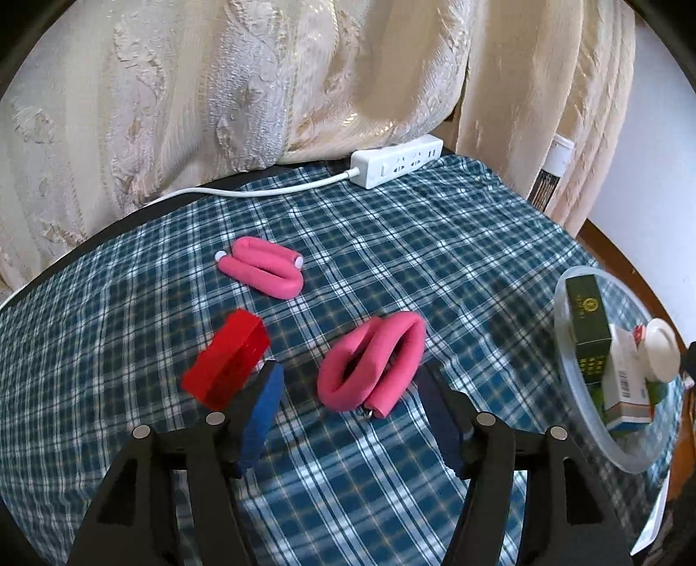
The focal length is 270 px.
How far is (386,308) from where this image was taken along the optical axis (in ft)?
0.671

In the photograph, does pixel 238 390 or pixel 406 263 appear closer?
pixel 238 390

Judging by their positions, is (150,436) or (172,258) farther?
(172,258)

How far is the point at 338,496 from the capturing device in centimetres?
12.0

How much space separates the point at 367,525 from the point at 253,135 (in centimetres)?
36.9

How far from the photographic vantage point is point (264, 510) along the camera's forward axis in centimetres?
11.1

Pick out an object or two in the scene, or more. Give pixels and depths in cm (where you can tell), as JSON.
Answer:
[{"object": "red block", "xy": [226, 366], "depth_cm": 13.7}, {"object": "folded pink foam roller", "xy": [370, 362], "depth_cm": 14.3}, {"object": "white power strip", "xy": [396, 161], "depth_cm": 32.2}, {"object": "bowl", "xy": [583, 392]}]

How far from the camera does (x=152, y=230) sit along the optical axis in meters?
0.261

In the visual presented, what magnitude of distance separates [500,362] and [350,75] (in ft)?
1.312

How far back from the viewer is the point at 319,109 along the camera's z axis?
0.311m

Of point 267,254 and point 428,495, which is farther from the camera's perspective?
point 267,254

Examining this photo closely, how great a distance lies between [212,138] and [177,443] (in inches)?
12.51

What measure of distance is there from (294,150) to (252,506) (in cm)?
37.7

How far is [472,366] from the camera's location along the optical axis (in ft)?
0.571

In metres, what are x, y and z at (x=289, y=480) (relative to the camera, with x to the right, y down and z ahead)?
(-0.034, 0.105, 0.124)

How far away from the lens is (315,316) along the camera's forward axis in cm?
19.8

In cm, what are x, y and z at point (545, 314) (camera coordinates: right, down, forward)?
(18.7, 1.8, 20.6)

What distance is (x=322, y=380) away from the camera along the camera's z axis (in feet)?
0.484
